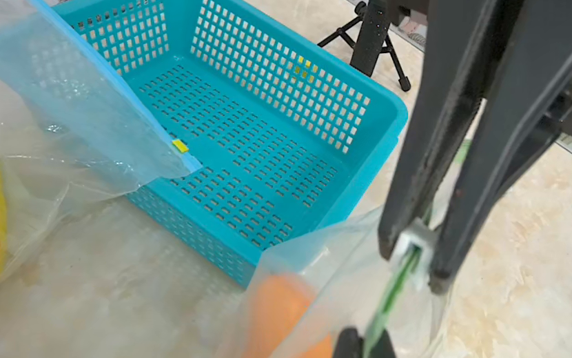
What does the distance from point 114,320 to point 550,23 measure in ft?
1.363

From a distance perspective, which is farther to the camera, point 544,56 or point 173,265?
point 173,265

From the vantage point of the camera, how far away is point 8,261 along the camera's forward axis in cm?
38.8

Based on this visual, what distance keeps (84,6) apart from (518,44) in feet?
1.655

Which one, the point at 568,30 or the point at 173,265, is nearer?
the point at 568,30

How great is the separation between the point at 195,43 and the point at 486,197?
1.889 feet

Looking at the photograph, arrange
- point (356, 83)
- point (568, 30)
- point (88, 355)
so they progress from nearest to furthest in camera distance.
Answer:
point (568, 30)
point (88, 355)
point (356, 83)

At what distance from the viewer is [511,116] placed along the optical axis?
8.9 centimetres

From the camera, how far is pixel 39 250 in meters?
0.458

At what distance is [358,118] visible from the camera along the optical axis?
53.3 cm

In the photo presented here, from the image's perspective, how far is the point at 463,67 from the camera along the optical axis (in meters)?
0.094

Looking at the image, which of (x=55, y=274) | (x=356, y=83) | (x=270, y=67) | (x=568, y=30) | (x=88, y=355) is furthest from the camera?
(x=270, y=67)

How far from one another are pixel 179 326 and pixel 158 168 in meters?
0.133

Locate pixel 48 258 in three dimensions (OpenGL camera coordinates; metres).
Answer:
(-0.196, -0.057, -0.455)

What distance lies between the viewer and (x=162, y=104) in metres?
0.577

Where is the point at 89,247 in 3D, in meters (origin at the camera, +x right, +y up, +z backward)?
(-0.168, -0.051, -0.466)

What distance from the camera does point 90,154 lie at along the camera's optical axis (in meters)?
0.385

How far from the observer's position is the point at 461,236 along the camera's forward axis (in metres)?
0.092

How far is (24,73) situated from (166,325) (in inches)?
9.00

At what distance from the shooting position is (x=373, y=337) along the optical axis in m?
0.093

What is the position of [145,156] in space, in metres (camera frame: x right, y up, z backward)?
(-0.106, 0.020, -0.390)

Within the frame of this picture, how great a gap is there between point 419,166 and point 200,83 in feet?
1.789

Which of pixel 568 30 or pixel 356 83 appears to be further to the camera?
pixel 356 83
